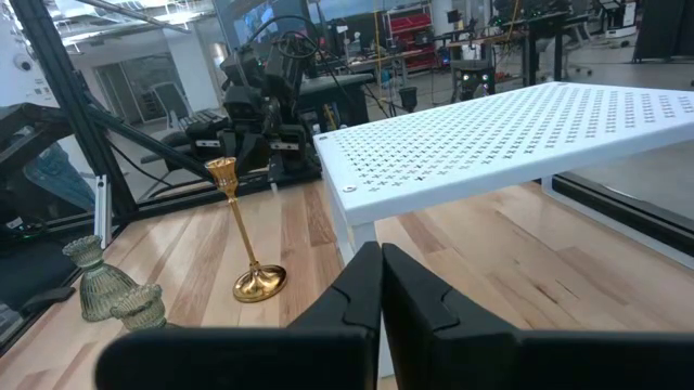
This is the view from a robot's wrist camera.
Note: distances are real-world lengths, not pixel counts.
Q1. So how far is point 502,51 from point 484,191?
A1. Somewhere around 463.7 cm.

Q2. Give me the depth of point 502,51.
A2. Approximately 416.7 cm.

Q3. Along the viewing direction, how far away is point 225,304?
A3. Its depth is about 40.7 cm.

